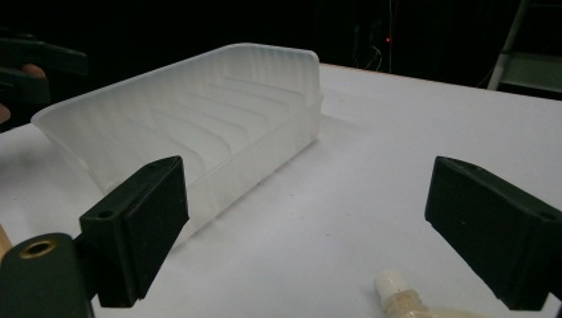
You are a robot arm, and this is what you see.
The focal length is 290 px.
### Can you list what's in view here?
There are dark gripper fingers, a translucent plastic container, a small white-tipped item and a white tabletop, with a dark background behind them.

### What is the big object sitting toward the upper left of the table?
It is a frosted, see-through plastic bin with ridges inside.

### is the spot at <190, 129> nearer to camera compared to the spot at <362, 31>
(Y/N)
Y

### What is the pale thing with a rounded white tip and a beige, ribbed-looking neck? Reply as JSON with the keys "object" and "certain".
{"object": "possibly the capped end of a small bottle or tube", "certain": false}

